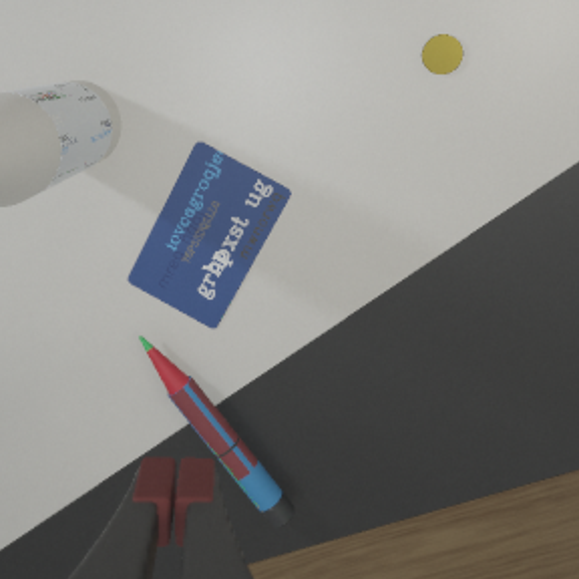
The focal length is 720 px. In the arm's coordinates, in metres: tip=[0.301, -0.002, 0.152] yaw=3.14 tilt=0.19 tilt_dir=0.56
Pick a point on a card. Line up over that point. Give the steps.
Card: at (208, 234)
Going straight down, the gripper lands at: (275, 227)
Gap right in the image ≈ -0.034 m
Gap up in the image ≈ -0.005 m
Image right, in the arm's axes = (cos(yaw), sin(yaw)) = (cos(3.14), sin(3.14)) = (-1.000, 0.002)
Image up, in the arm's axes = (-sin(yaw), cos(yaw)) = (-0.002, -1.000)
Move = gap right × image right + gap up × image up = -0.034 × (-1.000, 0.002) + (-0.005) × (-0.002, -1.000) = (0.034, 0.005) m
New position = tip + move = (0.301, -0.002) + (0.034, 0.005) = (0.335, 0.003) m
Distance to move = √(0.034² + 0.005²) = 0.034 m
Already lined up (within 0.02 m)? 0.034 ≥ 0.02, so no
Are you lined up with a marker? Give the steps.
Marker: at (222, 439)
Going straight down, the gripper lands at: (275, 227)
Gap right in the image ≈ -0.024 m
Gap up in the image ≈ -0.112 m
Image right, in the arm's axes = (cos(yaw), sin(yaw)) = (cos(3.14), sin(3.14)) = (-1.000, 0.002)
Image up, in the arm's axes = (-sin(yaw), cos(yaw)) = (-0.002, -1.000)
Move = gap right × image right + gap up × image up = -0.024 × (-1.000, 0.002) + (-0.112) × (-0.002, -1.000) = (0.024, 0.112) m
New position = tip + move = (0.301, -0.002) + (0.024, 0.112) = (0.325, 0.110) m
Distance to move = √(0.024² + 0.112²) = 0.115 m
Lined up (within 0.02 m)? 0.115 ≥ 0.02, so no
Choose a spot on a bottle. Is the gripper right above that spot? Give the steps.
Bottle: at (7, 145)
Going straight down, the gripper lands at: (275, 227)
Gap right in the image ≈ -0.085 m
Gap up in the image ≈ 0.055 m
Image right, in the arm's axes = (cos(yaw), sin(yaw)) = (cos(3.14), sin(3.14)) = (-1.000, 0.002)
Image up, in the arm's axes = (-sin(yaw), cos(yaw)) = (-0.002, -1.000)
Move = gap right × image right + gap up × image up = -0.085 × (-1.000, 0.002) + 0.055 × (-0.002, -1.000) = (0.085, -0.055) m
New position = tip + move = (0.301, -0.002) + (0.085, -0.055) = (0.386, -0.057) m
Distance to move = √(0.085² + (-0.055)²) = 0.101 m
Lined up (within 0.02 m)? 0.101 ≥ 0.02, so no
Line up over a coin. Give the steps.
Coin: at (443, 55)
Going straight down, the gripper lands at: (275, 227)
Gap right in the image ≈ 0.075 m
Gap up in the image ≈ 0.085 m
Image right, in the arm's axes = (cos(yaw), sin(yaw)) = (cos(3.14), sin(3.14)) = (-1.000, 0.002)
Image up, in the arm's axes = (-sin(yaw), cos(yaw)) = (-0.002, -1.000)
Move = gap right × image right + gap up × image up = 0.075 × (-1.000, 0.002) + 0.085 × (-0.002, -1.000) = (-0.075, -0.085) m
New position = tip + move = (0.301, -0.002) + (-0.075, -0.085) = (0.226, -0.087) m
Distance to move = √((-0.075)² + (-0.085)²) = 0.113 m
Already lined up (within 0.02 m)? 0.113 ≥ 0.02, so no
